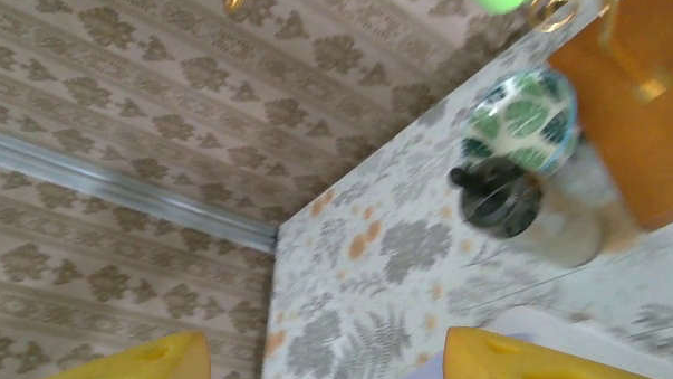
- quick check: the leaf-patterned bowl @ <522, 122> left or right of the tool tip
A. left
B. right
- B
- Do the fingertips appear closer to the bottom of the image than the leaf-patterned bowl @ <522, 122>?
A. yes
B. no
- A
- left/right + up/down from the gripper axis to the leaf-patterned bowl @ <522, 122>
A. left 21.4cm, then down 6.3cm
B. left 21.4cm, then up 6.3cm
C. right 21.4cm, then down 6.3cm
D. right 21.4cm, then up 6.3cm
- C
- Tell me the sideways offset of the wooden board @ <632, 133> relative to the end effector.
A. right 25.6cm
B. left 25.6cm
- A
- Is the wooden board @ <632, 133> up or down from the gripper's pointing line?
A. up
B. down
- B
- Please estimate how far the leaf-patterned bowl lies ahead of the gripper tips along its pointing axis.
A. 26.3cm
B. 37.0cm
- B
